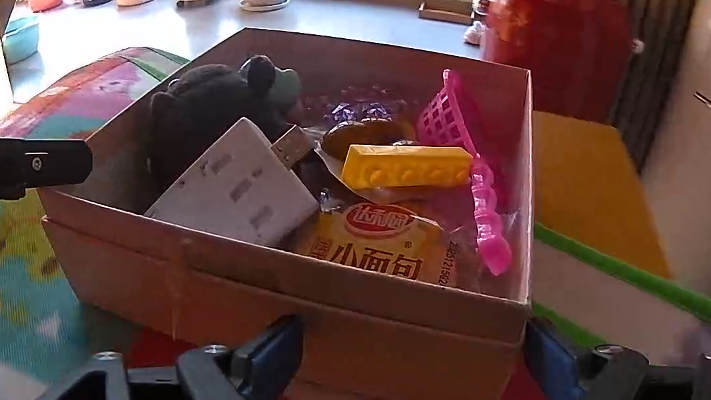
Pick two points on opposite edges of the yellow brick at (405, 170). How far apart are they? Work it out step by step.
Real size ~ 1.9 cm
Opposite edges: (405, 145), (406, 187)
Size in the image = sqrt((406 - 405)**2 + (187 - 145)**2) = 42 px
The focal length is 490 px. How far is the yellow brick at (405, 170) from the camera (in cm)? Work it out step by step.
Depth = focal length * real size / size in the image = 490 * 1.9 / 42 = 22.2 cm
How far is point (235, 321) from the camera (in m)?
0.148
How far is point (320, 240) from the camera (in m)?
0.198
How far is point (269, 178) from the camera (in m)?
0.198
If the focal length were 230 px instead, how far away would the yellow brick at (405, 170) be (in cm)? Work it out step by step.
Depth = focal length * real size / size in the image = 230 * 1.9 / 42 = 10.4 cm
